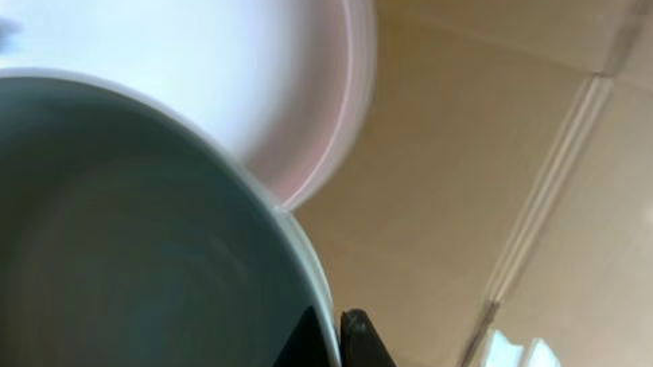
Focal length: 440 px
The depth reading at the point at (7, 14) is 6.8 in.
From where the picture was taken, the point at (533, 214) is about 26.2 in away.
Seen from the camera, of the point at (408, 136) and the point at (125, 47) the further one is the point at (408, 136).
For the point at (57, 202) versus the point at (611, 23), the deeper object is the point at (611, 23).
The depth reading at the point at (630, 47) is 22.3 in.
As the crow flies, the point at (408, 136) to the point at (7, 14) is 22.3 in.
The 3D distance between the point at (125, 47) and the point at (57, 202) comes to 3.7 in.
